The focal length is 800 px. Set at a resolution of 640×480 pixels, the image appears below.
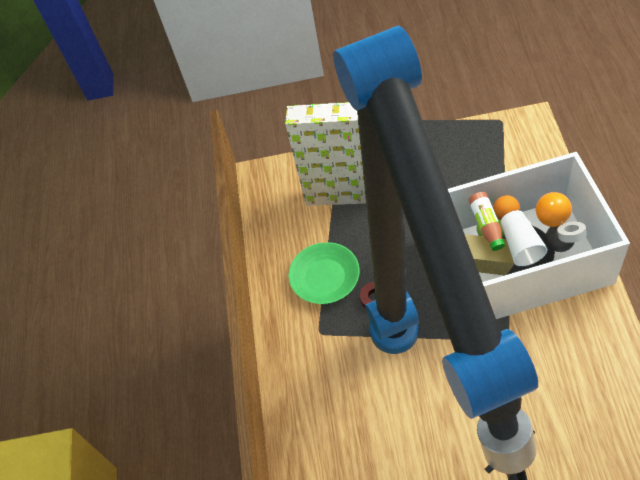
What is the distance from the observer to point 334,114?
5.842 feet

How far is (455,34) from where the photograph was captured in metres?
3.549

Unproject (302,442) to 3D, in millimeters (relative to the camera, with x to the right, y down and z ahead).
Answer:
(-37, 430, 1708)

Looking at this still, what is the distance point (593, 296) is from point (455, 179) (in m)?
0.450

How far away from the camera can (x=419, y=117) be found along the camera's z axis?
103.2cm

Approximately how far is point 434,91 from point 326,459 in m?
2.071

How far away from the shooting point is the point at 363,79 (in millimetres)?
1015

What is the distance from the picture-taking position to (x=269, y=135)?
132.64 inches

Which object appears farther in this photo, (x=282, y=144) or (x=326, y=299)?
(x=282, y=144)

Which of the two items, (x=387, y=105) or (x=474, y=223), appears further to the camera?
(x=474, y=223)

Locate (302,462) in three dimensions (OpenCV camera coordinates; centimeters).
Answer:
(-3.7, 46.6, 168.4)

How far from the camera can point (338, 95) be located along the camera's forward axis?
344.1cm

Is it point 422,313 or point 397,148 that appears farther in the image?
point 422,313

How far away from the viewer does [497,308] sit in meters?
1.762

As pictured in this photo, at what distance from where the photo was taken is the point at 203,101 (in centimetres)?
352.8

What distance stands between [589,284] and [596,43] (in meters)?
1.962

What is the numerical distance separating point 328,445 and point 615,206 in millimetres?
1744

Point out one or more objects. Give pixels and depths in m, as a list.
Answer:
- bottle (487, 220): 1.761 m
